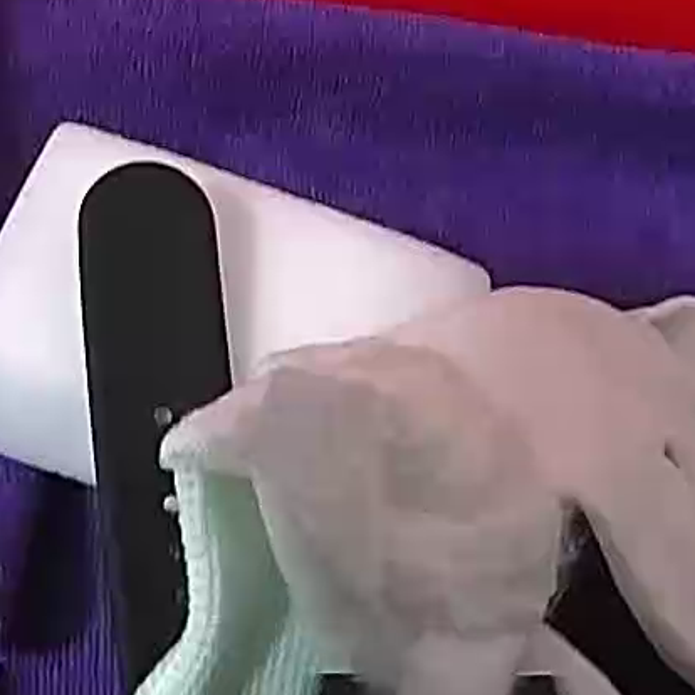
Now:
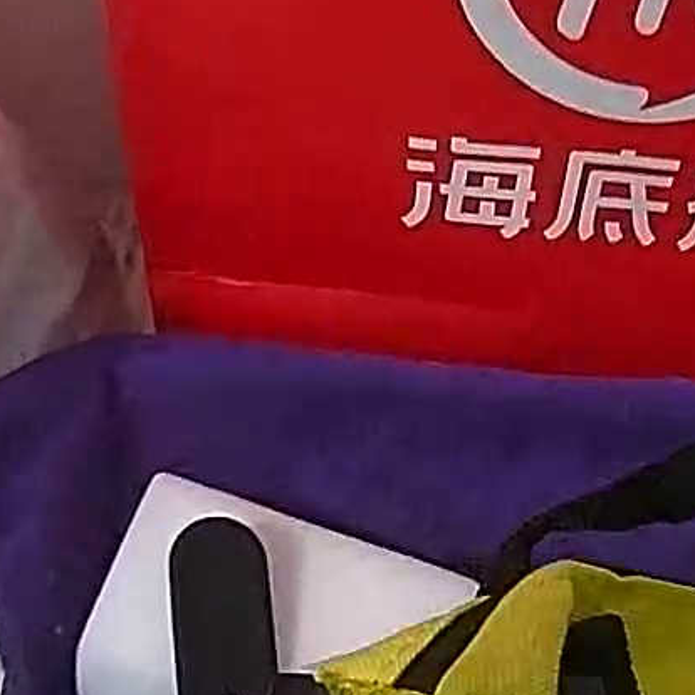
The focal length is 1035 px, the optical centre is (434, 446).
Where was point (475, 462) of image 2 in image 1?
[462, 138]
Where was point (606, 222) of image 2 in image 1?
out of view
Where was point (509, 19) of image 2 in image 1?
out of view
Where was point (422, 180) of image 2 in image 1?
out of view
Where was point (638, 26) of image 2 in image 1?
out of view
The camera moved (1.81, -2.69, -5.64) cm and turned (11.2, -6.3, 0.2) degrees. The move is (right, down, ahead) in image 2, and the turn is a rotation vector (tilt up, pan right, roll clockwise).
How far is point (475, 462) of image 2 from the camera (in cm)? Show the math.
Match in image 1: (462, 138)
Lens distortion: too large to triangulate
Estimated depth ≈ 27.2 cm
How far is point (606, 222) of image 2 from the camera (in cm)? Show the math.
Match in image 1: out of view, so can't triangulate
Estimated depth ≈ 23.9 cm
